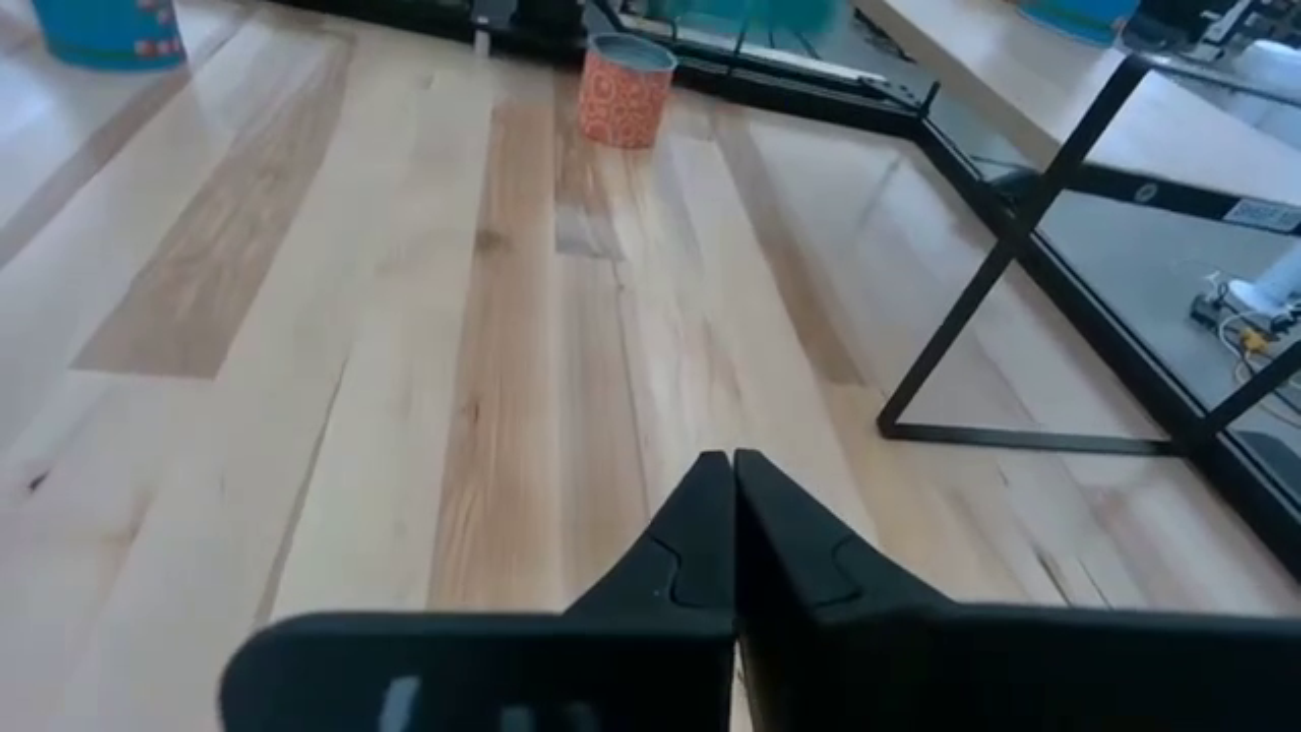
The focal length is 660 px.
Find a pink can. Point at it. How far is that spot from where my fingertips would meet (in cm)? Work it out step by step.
Where the fingertips would meet: pixel (727, 482), depth ≈ 10.9 cm
Pink can: pixel (631, 68), depth ≈ 44.1 cm
Forward = object depth - fingertip depth = 44.1 - 10.9 = 33.2 cm
Right of the fingertips ≈ -3.2 cm
Down from the fingertips ≈ -22.0 cm
Total distance = √(forward² + right² + down²) = √(33.2² + (-3.2)² + (-22.0)²) = 40.0 cm
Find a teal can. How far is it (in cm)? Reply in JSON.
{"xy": [106, 33], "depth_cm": 37.0}
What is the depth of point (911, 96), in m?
0.674
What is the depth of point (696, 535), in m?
0.074
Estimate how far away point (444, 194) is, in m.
0.378
